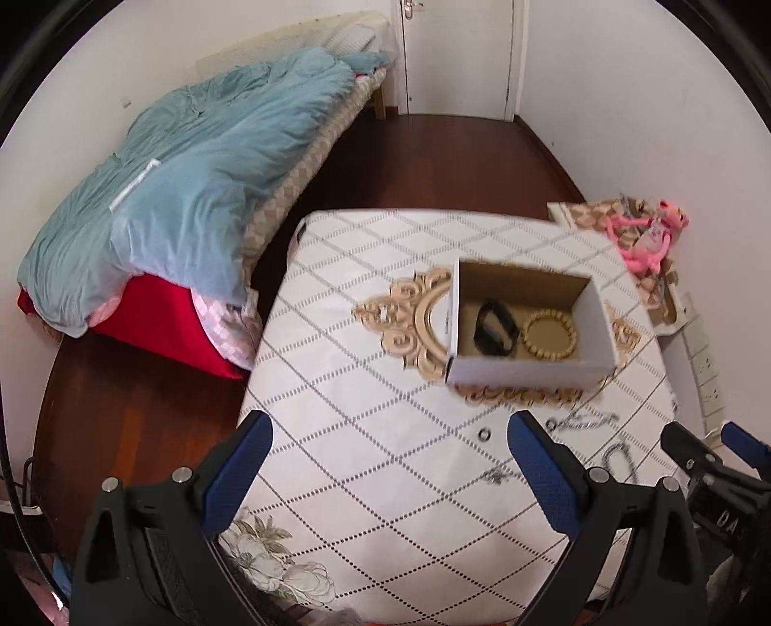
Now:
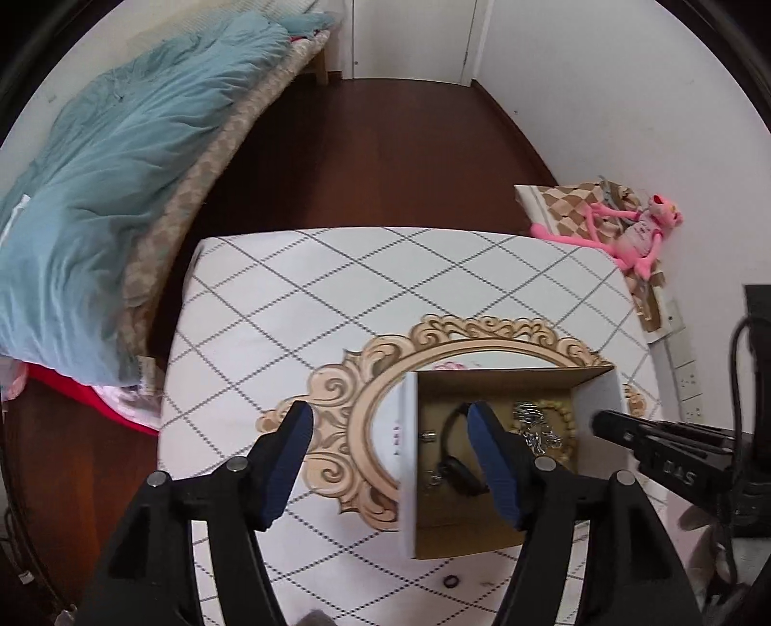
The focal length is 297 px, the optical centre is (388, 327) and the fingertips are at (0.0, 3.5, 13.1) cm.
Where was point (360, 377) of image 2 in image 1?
[424, 287]
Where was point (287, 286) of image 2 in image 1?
[374, 239]
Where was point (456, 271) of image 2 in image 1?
[489, 238]
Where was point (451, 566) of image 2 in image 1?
[486, 420]
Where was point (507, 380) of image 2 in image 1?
[523, 290]
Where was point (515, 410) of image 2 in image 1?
[531, 316]
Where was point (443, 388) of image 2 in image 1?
[479, 292]
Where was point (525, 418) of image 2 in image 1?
[537, 323]
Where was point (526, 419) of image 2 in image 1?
[538, 324]
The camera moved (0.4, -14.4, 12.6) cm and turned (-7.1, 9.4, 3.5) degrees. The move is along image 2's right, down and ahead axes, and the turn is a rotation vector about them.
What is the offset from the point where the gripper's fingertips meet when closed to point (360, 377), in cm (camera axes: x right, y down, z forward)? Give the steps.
In image 1: (424, 287)
Lens distortion: small
Corrected for the turn = (424, 287) rotated by (7.1, -9.4, -3.5) degrees = (372, 248)
Parallax in y = 248 - 377 = -129 px
Pixels from centre = 248 - 327 = -79 px
Depth = (focal length * move down - pixels from centre * move ahead) / parallax = (297 * (-14.4) - (-79) * 12.6) / (-129) = (-4276.8 - (-995.4)) / (-129) = -3281.4 / (-129) = 25.4 cm
Right of the camera = (x - centre x) * depth / focal length = (360 - 388) * 25.4 / 297 = -2.4 cm
Down from the camera = (y - centre y) * depth / focal length = (377 - 327) * 25.4 / 297 = 4.3 cm
Offset = (right, down, depth) - fingertips = (-2.4, 4.3, 25.4) - (0.0, 3.5, 13.1) = (-2.4, 0.8, 12.3) cm
Is that point where the fingertips would close? no
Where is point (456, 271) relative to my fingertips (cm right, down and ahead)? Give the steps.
In image 1: (489, 238)
Lens distortion: too large to triangulate
Depth by eye ~ 30.4 cm
Right of the camera ~ 7.2 cm
Down from the camera ~ -6.0 cm
Offset = (right, down, depth) - fingertips = (7.2, -6.0, 30.4) - (0.0, 3.5, 13.1) = (7.2, -9.5, 17.3) cm
Is that point where the fingertips would close? no
